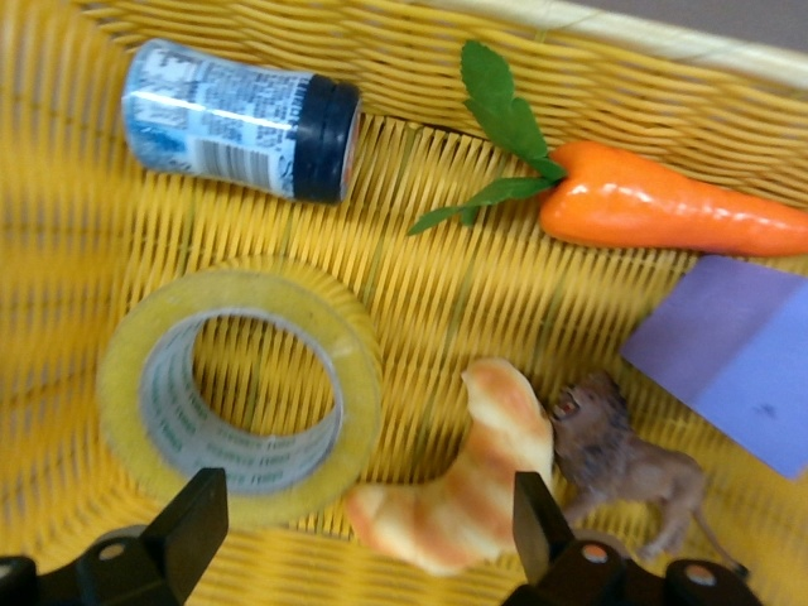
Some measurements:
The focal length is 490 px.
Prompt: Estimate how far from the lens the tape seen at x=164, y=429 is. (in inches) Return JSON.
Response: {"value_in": 8.2}

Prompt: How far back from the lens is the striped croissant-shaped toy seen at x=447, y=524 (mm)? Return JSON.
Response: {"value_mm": 227}

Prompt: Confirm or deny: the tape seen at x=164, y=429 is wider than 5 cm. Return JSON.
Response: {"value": true}

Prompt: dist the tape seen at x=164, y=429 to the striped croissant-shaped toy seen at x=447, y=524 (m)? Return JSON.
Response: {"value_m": 0.134}

